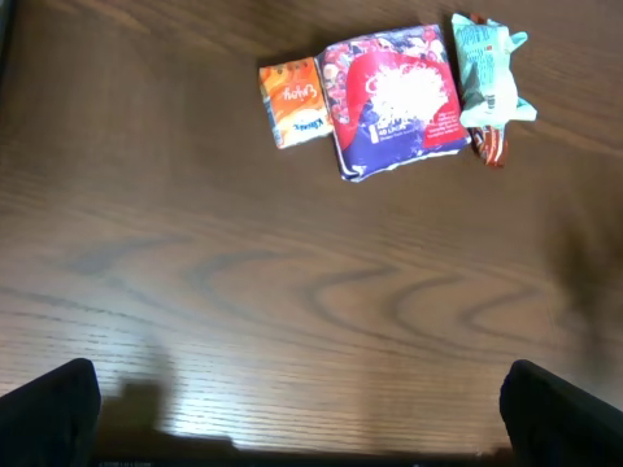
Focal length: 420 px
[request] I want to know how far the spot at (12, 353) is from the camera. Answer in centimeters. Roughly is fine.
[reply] 35
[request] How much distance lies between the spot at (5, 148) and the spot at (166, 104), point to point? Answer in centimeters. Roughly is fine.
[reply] 14
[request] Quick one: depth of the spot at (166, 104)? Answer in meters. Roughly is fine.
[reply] 0.39
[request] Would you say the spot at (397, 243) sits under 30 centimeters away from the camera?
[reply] no
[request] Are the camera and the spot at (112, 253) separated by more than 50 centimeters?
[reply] no
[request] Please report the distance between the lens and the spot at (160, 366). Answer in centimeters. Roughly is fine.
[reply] 39
